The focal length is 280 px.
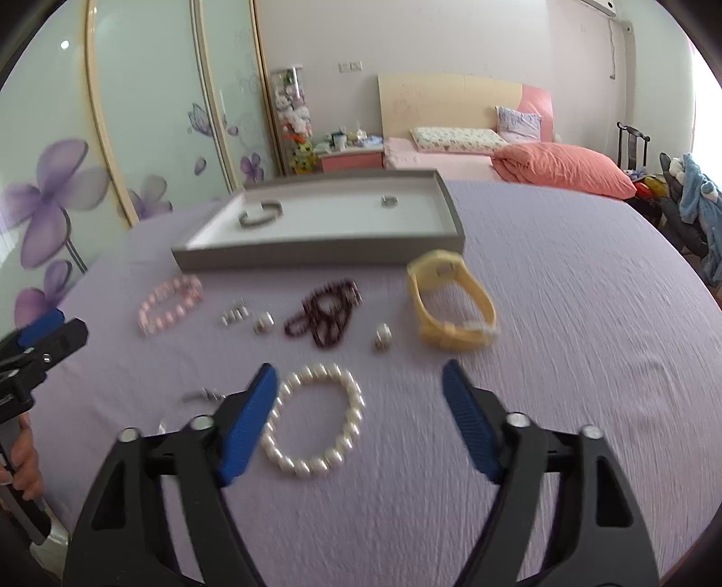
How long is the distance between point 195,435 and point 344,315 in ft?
0.530

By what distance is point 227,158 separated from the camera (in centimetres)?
133.6

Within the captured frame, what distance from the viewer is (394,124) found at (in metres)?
1.858

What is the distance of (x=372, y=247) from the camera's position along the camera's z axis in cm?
23.9

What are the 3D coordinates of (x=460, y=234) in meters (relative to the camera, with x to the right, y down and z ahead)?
(0.094, -0.054, 0.245)

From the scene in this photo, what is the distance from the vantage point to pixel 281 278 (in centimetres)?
26.8

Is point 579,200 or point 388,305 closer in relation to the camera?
point 388,305

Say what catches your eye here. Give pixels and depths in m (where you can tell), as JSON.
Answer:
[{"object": "pearl bracelet", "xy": [315, 417]}, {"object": "yellow watch", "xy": [450, 302], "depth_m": 0.222}]

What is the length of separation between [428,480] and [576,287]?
22.8 cm

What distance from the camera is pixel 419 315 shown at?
0.191 meters

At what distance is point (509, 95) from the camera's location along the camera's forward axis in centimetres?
156.9

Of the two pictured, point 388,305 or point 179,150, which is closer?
point 388,305

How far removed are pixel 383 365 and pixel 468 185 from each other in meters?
0.362

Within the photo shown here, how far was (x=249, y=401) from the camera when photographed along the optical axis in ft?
0.275

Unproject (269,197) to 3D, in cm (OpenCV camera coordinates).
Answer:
(-14.9, -15.7, 42.5)

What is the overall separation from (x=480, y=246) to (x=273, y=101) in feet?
7.263

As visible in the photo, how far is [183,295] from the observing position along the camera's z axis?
268 mm

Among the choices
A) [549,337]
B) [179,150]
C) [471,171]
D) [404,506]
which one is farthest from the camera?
[471,171]
